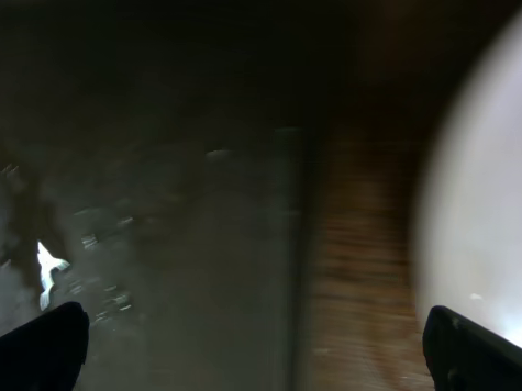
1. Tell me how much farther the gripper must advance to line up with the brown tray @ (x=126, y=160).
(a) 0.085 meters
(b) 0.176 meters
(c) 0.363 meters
a
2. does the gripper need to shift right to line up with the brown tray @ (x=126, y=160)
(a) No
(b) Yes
a
